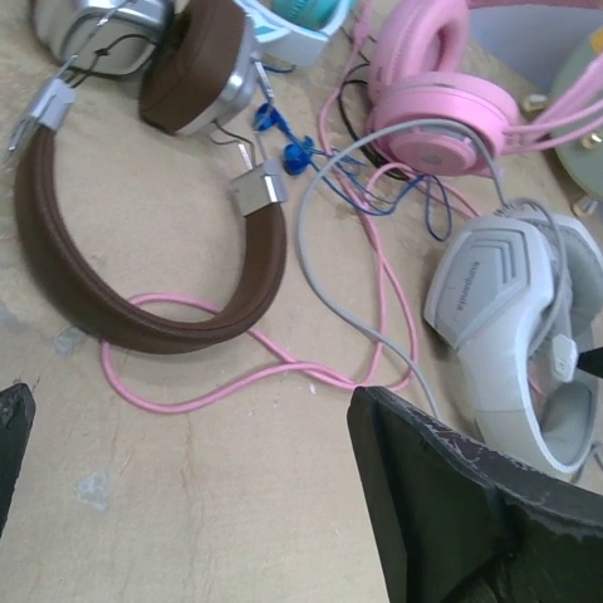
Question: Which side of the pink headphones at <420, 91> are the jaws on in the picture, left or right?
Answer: left

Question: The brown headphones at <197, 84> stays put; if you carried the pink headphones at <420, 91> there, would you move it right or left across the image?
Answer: left

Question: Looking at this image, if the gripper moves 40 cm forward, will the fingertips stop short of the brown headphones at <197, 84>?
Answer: no

